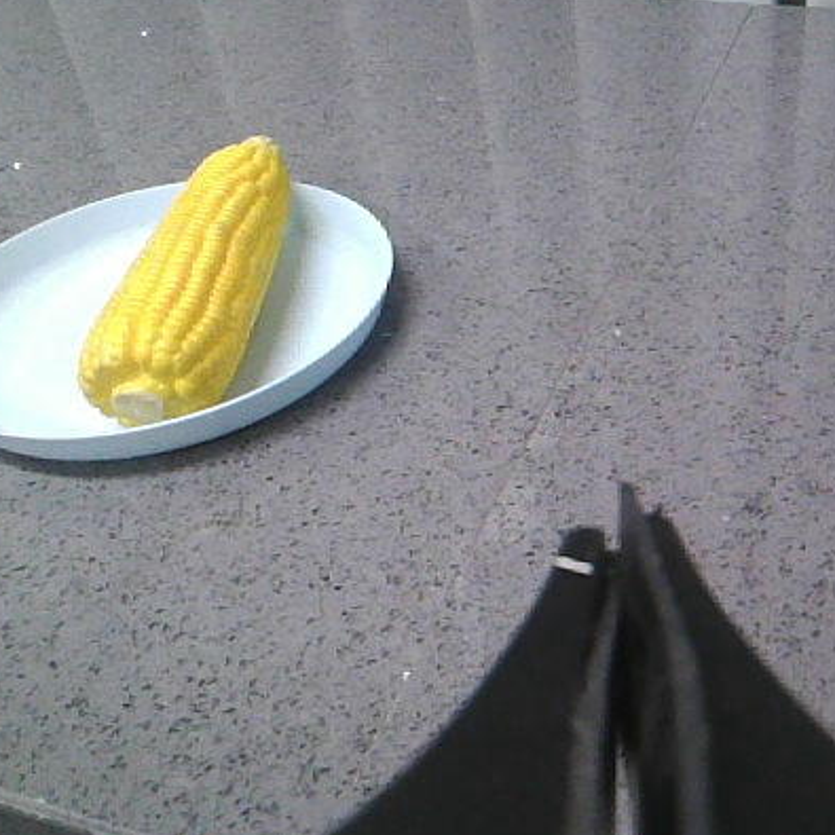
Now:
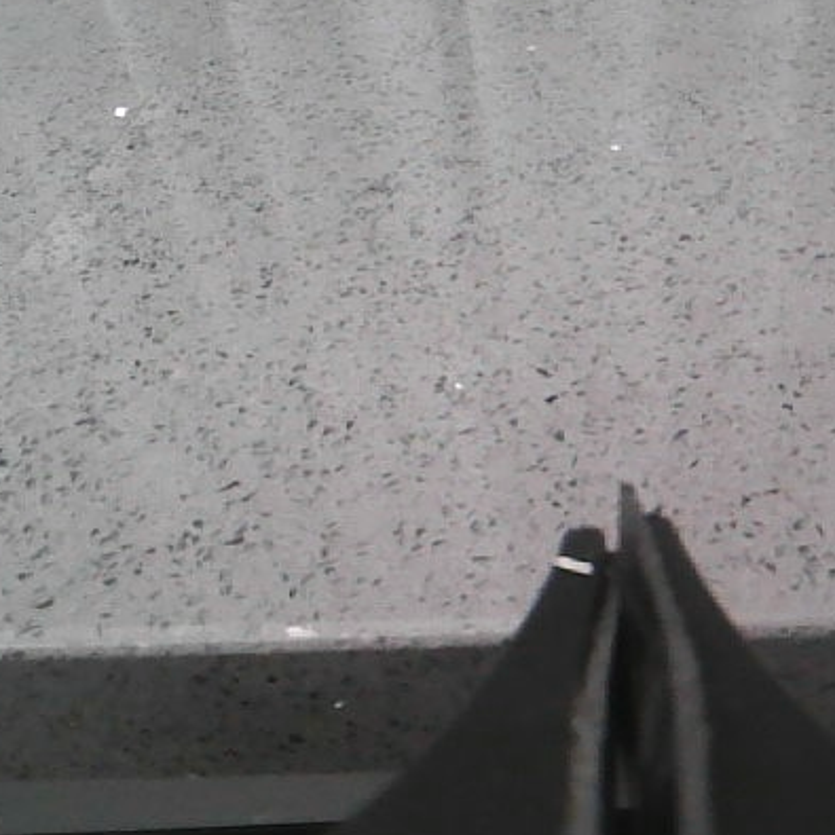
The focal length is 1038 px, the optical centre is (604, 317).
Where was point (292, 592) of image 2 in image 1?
out of view
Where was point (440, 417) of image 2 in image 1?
hidden
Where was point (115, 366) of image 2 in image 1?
hidden
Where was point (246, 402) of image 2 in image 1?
hidden
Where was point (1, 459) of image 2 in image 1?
hidden
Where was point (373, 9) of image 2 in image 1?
[747, 275]
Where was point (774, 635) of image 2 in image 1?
out of view
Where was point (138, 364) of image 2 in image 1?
hidden
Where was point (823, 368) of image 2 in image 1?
out of view
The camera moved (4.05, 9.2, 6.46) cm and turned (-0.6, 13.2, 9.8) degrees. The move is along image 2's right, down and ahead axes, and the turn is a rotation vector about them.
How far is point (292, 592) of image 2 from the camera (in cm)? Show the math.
Same point in image 1: out of view, so can't triangulate
Estimated depth ≈ 17.4 cm
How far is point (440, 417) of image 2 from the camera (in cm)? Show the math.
Same point in image 1: hidden, so can't triangulate
Estimated depth ≈ 20.7 cm
